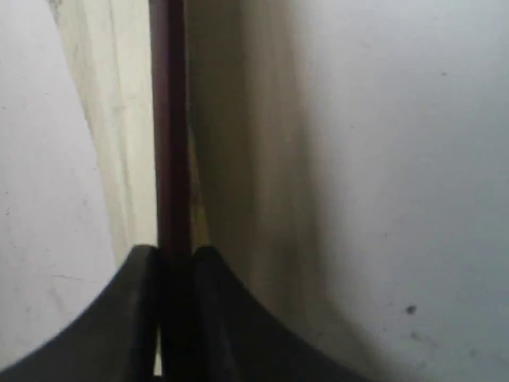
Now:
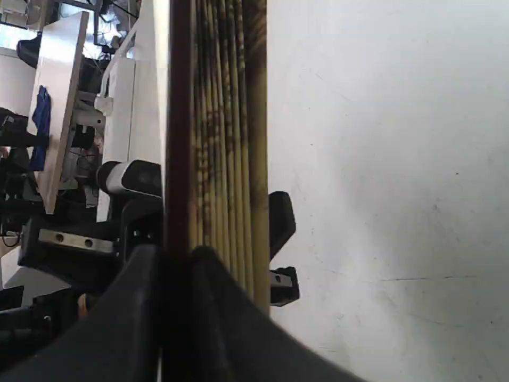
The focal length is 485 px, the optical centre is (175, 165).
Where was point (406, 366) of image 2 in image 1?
hidden
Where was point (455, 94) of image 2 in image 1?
[97, 71]
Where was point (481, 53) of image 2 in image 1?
[114, 23]
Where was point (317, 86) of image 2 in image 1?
[6, 37]
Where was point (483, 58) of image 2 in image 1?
[116, 31]
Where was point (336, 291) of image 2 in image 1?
[24, 281]
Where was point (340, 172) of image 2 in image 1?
[25, 147]
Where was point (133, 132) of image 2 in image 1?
out of view
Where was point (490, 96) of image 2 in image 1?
[120, 80]
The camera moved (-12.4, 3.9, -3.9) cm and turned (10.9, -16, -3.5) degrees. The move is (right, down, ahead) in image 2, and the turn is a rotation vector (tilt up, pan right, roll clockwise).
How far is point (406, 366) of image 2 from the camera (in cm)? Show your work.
Match in image 1: hidden, so can't triangulate
Depth ≈ 27.5 cm
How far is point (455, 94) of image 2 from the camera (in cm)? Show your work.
Match in image 1: (97, 71)
Lens distortion: small
Without the rotation = (97, 71) rotated by (-10.9, 16, 3.5) degrees = (237, 165)
Parallax in x = 237 - 455 = -218 px
Pixels from centre = 237 - 175 = 62 px
Depth = (focal length · move right - pixels from centre · move ahead) / parallax = (485 · (-12.4) - 62 · (-3.9)) / (-218) = (-6014 - (-241.8)) / (-218) = -5772.2 / (-218) = 26.5 cm
